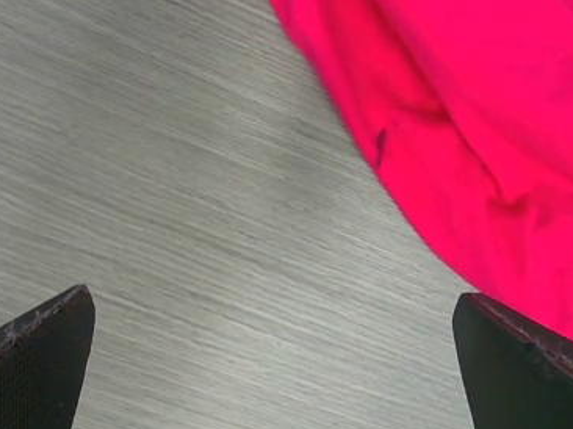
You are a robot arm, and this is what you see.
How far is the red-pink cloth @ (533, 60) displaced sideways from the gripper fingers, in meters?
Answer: right: 0.112 m
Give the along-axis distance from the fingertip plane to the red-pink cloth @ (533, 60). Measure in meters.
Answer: 0.150 m
